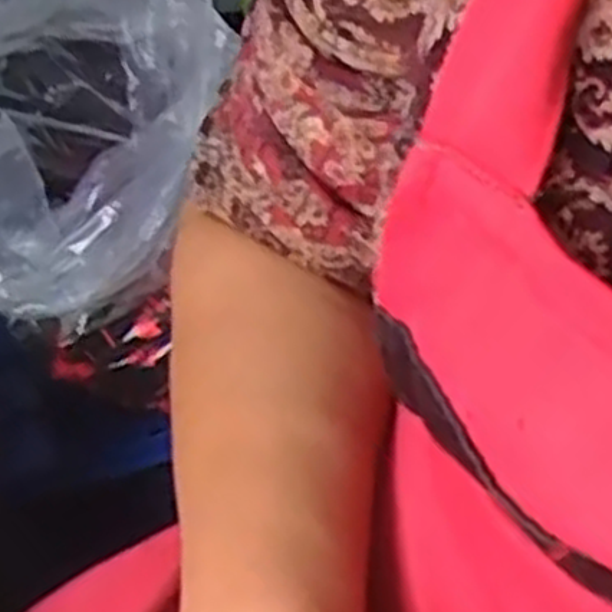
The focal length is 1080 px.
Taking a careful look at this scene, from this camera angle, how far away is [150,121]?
0.69m

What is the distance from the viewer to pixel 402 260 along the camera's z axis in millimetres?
238

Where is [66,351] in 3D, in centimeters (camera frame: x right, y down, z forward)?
(-16.7, 3.2, 75.5)

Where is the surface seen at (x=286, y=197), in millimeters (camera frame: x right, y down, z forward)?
(-6, -34, 346)

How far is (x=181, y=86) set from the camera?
27.64 inches

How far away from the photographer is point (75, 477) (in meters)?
0.77

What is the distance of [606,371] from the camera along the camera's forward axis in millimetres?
182

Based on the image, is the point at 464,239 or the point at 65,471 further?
the point at 65,471

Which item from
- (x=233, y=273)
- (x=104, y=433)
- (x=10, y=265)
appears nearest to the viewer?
(x=233, y=273)

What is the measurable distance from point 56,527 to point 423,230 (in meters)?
0.58

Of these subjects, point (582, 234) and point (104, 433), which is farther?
point (104, 433)

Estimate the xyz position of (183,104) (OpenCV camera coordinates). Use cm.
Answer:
(-7.8, -12.8, 70.5)

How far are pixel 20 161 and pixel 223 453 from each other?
48.4 cm

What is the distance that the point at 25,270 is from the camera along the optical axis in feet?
2.30

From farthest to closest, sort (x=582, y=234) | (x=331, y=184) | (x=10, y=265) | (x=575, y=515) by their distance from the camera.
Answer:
(x=10, y=265) → (x=331, y=184) → (x=582, y=234) → (x=575, y=515)

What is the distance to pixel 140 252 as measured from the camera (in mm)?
686

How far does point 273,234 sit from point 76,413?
21.59 inches

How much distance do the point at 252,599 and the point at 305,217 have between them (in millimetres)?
128

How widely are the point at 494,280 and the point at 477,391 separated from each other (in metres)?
0.02

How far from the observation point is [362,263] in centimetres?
35.6

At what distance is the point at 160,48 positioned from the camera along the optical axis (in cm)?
68.3

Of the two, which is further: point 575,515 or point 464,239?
point 464,239

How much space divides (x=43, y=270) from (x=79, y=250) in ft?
0.10
